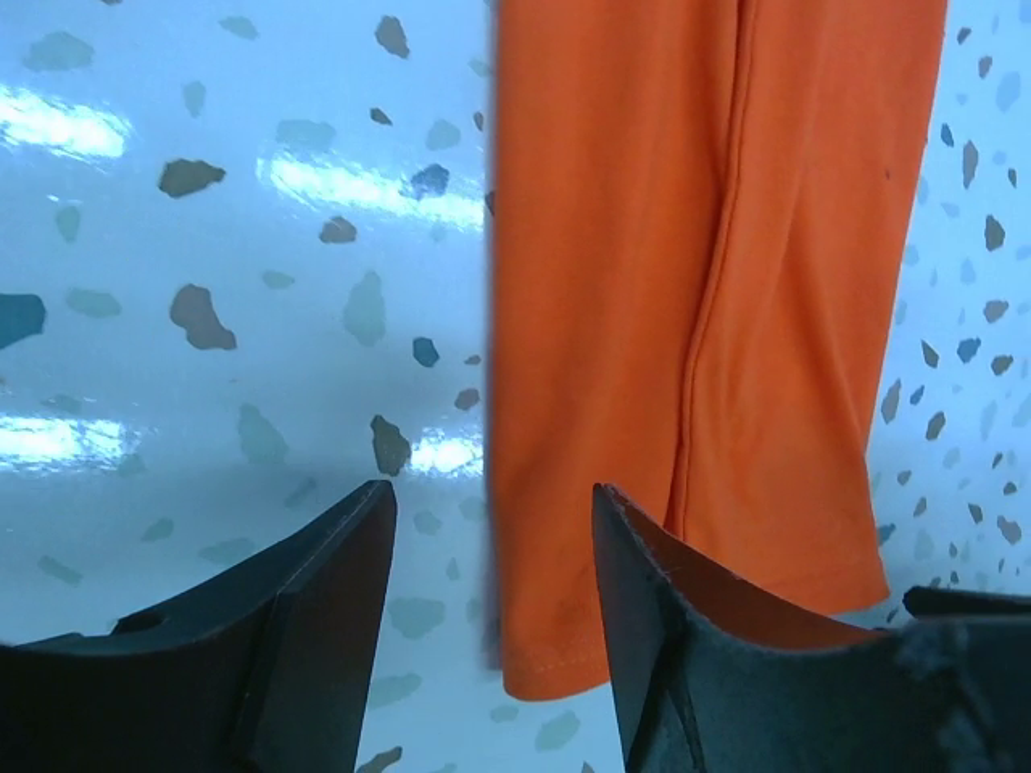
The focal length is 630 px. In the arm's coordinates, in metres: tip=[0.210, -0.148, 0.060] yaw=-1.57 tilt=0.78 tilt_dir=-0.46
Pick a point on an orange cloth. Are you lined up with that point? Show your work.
Orange cloth: at (706, 169)
Spot straight below the gripper: (427, 443)
Offset right in the image ≈ 0.098 m
Offset up in the image ≈ 0.089 m
Image right, in the arm's axes = (cos(yaw), sin(yaw)) = (cos(-1.57), sin(-1.57)) = (0.001, -1.000)
Image up, in the arm's axes = (-sin(yaw), cos(yaw)) = (1.000, 0.001)
Move = offset right × image right + offset up × image up = 0.098 × (0.001, -1.000) + 0.089 × (1.000, 0.001) = (0.089, -0.098) m
Goal = tip + move = (0.210, -0.148) + (0.089, -0.098) = (0.299, -0.246) m
Distance to move = √(0.089² + (-0.098)²) = 0.132 m
Lined up (within 0.02 m)? 0.132 ≥ 0.02, so no
